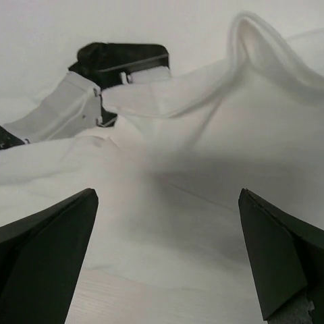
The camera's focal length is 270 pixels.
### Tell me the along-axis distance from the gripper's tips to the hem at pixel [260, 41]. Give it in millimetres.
82 mm

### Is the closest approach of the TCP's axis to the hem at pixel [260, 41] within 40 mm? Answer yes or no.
no

